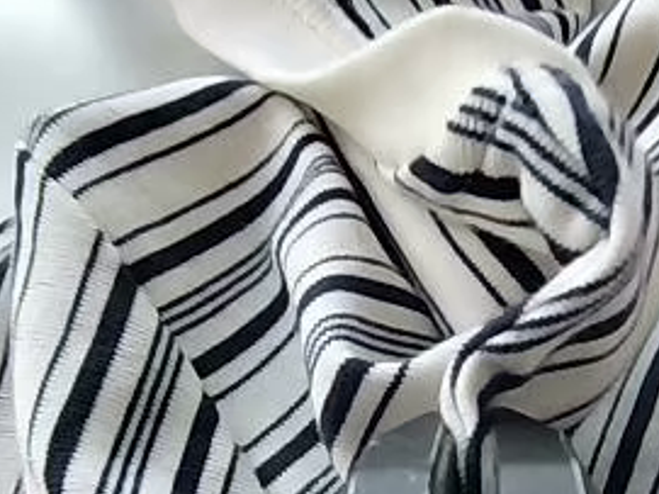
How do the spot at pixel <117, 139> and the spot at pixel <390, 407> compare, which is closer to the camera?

spot at pixel <390, 407>

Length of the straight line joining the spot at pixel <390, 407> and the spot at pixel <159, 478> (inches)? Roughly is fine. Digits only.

2

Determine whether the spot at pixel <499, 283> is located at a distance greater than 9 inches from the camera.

No

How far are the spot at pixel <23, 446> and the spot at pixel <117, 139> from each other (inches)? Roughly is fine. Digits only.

2

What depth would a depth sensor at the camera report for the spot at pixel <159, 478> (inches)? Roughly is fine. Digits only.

5

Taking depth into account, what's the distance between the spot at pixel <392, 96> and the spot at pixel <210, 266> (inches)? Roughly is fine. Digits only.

2

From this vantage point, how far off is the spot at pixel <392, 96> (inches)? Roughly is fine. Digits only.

6

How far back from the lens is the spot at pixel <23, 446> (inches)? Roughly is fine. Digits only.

5

